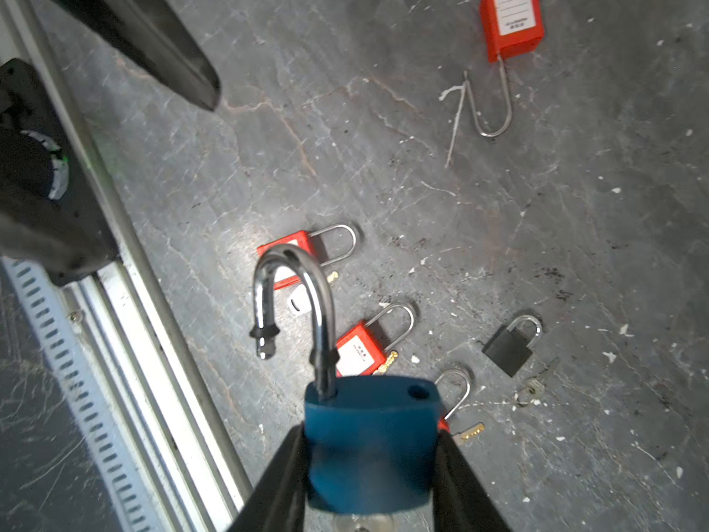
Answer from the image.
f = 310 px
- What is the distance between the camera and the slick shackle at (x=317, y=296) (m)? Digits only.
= 0.082
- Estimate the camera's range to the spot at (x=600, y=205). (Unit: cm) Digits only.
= 25.3
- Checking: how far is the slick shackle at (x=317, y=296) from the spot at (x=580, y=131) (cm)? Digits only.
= 28.7
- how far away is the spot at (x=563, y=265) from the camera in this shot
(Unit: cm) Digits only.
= 25.9
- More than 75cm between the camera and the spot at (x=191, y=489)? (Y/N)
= N
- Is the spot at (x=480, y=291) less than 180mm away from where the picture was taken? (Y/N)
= N
